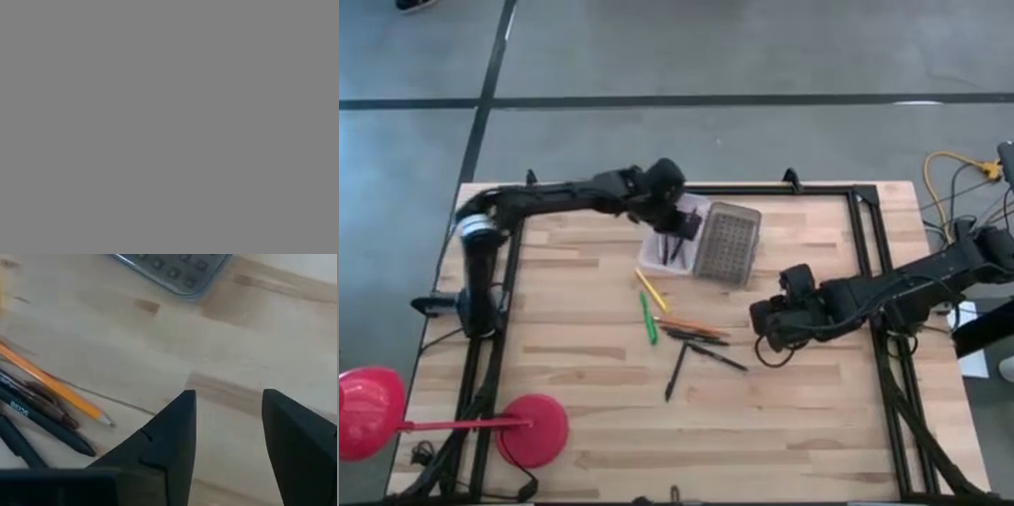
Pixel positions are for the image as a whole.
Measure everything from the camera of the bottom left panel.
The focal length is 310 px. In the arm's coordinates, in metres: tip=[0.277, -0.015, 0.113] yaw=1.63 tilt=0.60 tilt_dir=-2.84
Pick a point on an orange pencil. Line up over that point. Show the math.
Orange pencil: at (26, 366)
Going straight down, the gripper lands at: (249, 416)
Gap right in the image ≈ -0.191 m
Gap up in the image ≈ 0.042 m
Image right, in the arm's axes = (cos(yaw), sin(yaw)) = (cos(1.63), sin(1.63)) = (-0.059, 0.998)
Image up, in the arm's axes = (-sin(yaw), cos(yaw)) = (-0.998, -0.059)
Move = gap right × image right + gap up × image up = -0.191 × (-0.059, 0.998) + 0.042 × (-0.998, -0.059) = (-0.031, -0.193) m
Goal = tip + move = (0.277, -0.015) + (-0.031, -0.193) = (0.246, -0.208) m
Length of the move = √((-0.031)² + (-0.193)²) = 0.195 m
Lined up to begin with (within 0.02 m)? 0.195 ≥ 0.02, so no
